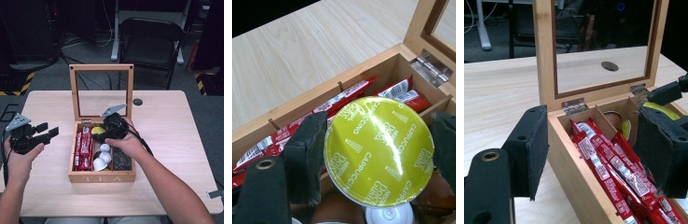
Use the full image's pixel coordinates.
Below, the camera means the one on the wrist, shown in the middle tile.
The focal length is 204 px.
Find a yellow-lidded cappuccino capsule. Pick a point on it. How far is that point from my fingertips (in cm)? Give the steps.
Where the fingertips would meet: pixel (377, 123), depth ≈ 11.2 cm
Yellow-lidded cappuccino capsule: pixel (378, 151), depth ≈ 8.2 cm
Forward = object depth − fingertip depth = 8.2 − 11.2 = -3.0 cm
Right of the fingertips ≈ -0.2 cm
Down from the fingertips ≈ 0.9 cm
Straight-line distance = √(forward² + right² + down²) = √((-3.0)² + (-0.2)² + 0.9²) = 3.1 cm
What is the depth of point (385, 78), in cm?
22.0
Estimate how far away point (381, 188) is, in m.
0.077
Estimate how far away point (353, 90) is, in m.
0.179
